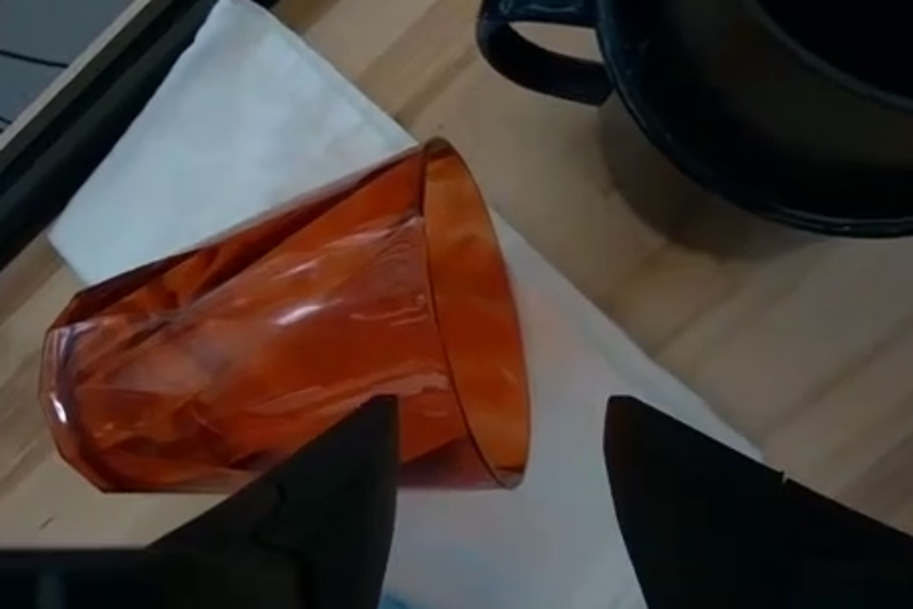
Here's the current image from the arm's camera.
A curtain drawn sideways across the camera's view hides the black mug sooner than the red-orange tumbler. Was it drawn from the left or right?
right
Could the gripper sweep through the whole left half of the photo and hit the black mug?
no
If the camera were focused on the red-orange tumbler, would switching to the black mug mean focusing nearer?
yes
At a constant speed, which of the red-orange tumbler or the black mug would the camera reach later if heading straight for it?
the red-orange tumbler
When the gripper slides sideways to push the red-orange tumbler, which side of the gripper leads, left or right, from the camera's view?
left
